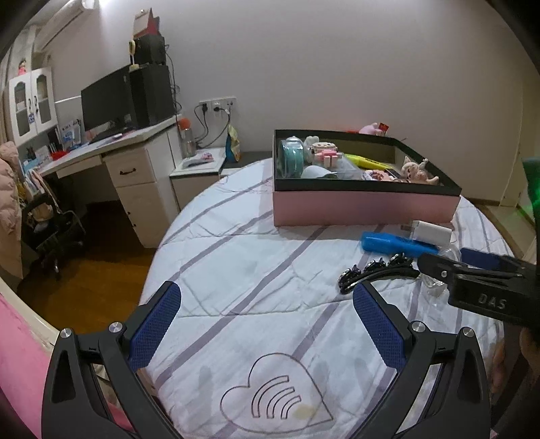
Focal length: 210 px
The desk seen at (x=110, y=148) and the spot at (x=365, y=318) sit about one thousand one hundred forty-six millimetres from each other.
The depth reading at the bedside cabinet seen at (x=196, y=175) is one thousand forty-eight millimetres.
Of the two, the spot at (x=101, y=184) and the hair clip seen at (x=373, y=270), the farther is the spot at (x=101, y=184).
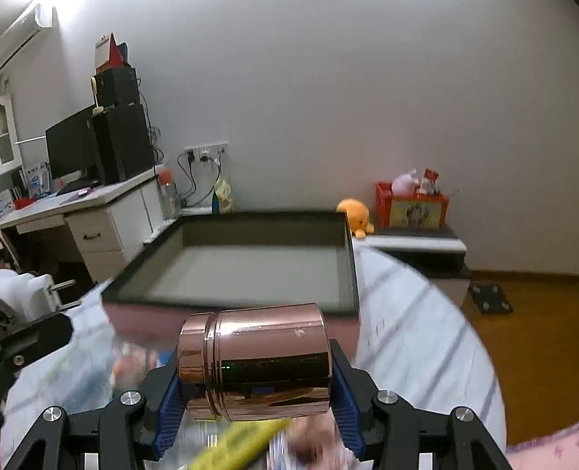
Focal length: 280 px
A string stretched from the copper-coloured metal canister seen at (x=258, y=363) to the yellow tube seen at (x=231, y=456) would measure one hundred eighteen millimetres.
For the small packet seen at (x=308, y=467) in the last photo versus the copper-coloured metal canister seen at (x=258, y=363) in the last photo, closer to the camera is the copper-coloured metal canister.
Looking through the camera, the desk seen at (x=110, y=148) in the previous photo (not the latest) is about seven hundred seventy-five millimetres away.
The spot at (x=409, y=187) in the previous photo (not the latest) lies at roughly two hundred one millimetres from the camera.
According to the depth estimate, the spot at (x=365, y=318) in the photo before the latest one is eighty-seven millimetres from the camera.
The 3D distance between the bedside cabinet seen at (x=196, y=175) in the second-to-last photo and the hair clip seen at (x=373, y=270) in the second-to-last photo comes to one thousand thirty-nine millimetres.
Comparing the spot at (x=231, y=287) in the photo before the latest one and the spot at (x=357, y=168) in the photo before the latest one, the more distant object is the spot at (x=357, y=168) in the photo before the latest one.
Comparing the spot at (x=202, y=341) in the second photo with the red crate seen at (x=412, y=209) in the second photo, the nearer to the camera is the spot at (x=202, y=341) in the second photo.
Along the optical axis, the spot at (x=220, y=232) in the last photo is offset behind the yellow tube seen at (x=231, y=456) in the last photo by three hundred fourteen millimetres.
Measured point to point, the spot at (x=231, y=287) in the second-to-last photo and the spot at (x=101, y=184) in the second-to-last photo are two thousand one hundred thirty-six millimetres apart.
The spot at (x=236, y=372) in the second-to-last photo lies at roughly one hundred twelve millimetres from the camera.
